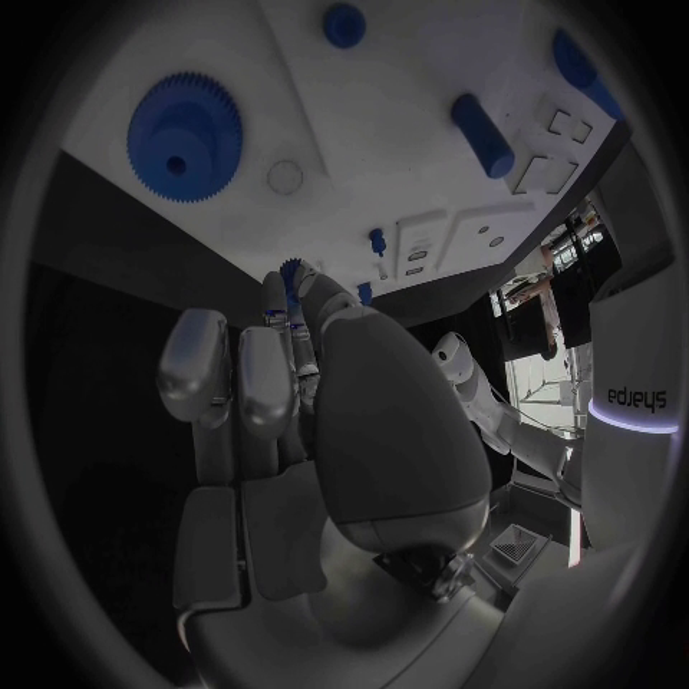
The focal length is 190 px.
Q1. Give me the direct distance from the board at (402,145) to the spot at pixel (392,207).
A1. 6.4 cm

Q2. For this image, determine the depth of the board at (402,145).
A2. 8.2 cm

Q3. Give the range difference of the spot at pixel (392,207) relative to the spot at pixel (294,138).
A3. 6.4 cm

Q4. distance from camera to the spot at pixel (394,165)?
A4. 9.7 cm

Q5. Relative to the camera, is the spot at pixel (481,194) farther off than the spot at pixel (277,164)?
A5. yes

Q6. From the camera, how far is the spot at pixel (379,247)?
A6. 17.1 cm

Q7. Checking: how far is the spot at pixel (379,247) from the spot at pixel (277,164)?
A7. 10.9 cm

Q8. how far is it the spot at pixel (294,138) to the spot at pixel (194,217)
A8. 8.5 cm

